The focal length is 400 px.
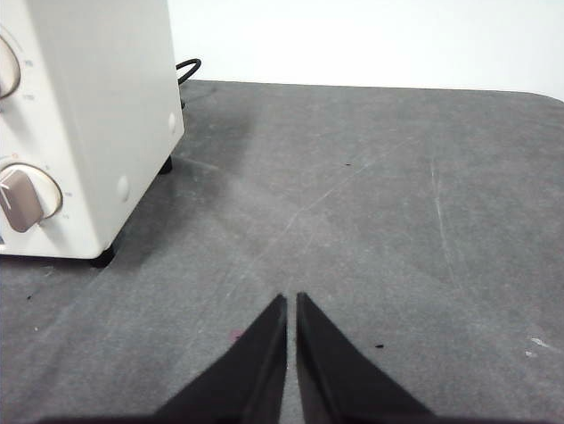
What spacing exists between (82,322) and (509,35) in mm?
688

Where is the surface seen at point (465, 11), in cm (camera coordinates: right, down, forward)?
(27.6, -30.2, 60.1)

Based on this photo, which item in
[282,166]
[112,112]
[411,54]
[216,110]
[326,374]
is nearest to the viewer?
[326,374]

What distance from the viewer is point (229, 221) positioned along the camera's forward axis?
349mm

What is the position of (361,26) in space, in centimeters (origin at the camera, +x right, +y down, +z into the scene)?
(12.3, -28.9, 62.4)

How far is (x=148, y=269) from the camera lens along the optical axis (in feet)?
0.977

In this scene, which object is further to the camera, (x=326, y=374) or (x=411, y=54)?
(x=411, y=54)

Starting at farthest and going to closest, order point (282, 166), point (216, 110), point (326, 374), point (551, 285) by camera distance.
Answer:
point (216, 110) > point (282, 166) > point (551, 285) > point (326, 374)

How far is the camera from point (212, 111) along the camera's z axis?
1.853ft

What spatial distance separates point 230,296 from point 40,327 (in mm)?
117

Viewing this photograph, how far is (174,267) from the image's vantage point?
300 millimetres

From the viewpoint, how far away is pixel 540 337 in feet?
0.833

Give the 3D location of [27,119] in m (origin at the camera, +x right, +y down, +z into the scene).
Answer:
(-0.132, -0.048, 0.212)

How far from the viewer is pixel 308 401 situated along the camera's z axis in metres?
0.099

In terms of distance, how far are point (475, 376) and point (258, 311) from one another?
13.5 centimetres

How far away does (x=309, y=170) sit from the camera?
430mm

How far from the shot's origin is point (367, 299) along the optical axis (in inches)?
10.95

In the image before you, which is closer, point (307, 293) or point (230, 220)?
point (307, 293)

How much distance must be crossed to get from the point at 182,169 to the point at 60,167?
0.198 metres

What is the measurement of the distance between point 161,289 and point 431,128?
1.365 feet

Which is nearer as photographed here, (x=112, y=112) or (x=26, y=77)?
(x=26, y=77)

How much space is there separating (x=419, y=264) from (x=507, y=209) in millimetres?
133

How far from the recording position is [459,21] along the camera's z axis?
610 millimetres
